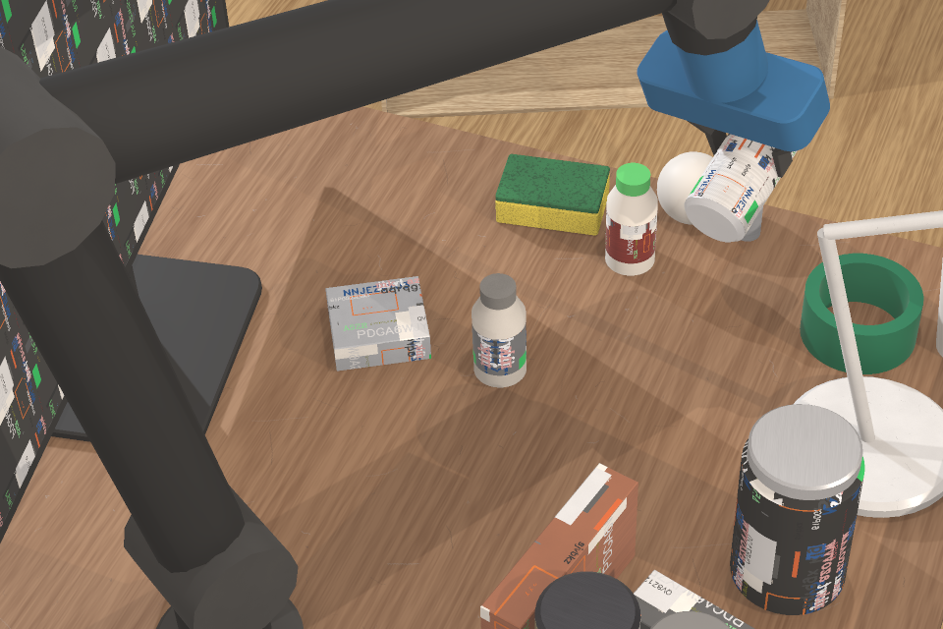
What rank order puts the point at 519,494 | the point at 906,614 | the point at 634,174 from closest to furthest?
the point at 906,614 → the point at 519,494 → the point at 634,174

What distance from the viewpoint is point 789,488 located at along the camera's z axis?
4.390 ft

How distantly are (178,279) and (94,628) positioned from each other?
0.374 metres

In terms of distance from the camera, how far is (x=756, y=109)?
1374mm

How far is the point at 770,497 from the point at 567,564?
15.4 centimetres

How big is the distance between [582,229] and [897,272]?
11.42 inches

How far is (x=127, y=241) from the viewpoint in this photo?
157.7 cm

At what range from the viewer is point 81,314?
3.514ft

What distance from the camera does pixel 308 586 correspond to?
4.840 ft

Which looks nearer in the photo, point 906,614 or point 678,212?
point 906,614

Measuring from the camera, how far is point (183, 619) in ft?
4.249

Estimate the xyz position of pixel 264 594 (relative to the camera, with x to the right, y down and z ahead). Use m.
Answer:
(-0.144, 0.195, 1.316)

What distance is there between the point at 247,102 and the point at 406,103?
2.019 metres

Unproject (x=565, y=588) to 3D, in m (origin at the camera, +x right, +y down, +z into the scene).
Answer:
(0.066, 0.193, 1.331)

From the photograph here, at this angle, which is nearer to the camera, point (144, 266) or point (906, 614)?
point (906, 614)

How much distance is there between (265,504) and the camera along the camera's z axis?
60.40 inches

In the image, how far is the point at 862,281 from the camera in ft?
5.436
